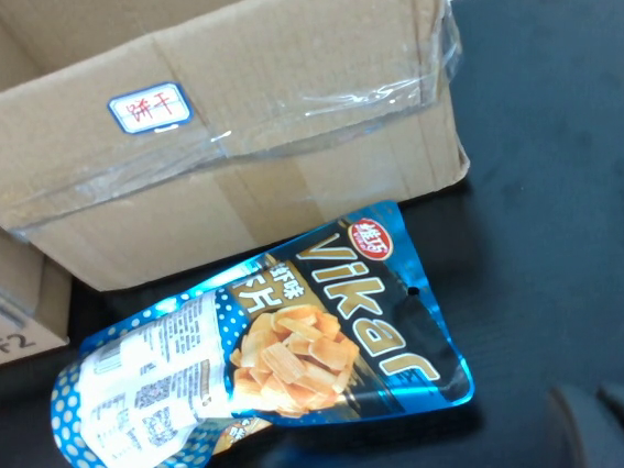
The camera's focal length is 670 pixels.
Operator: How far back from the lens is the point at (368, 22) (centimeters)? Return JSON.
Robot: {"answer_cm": 33.0}
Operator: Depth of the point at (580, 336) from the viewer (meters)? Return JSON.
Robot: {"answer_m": 0.372}
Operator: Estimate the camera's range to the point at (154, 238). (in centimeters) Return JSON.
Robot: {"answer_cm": 44.8}
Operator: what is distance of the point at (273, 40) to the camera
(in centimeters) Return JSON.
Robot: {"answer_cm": 33.0}
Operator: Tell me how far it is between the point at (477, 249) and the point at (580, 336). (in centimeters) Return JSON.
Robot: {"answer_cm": 8.3}
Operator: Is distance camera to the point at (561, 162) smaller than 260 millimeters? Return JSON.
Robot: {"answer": false}
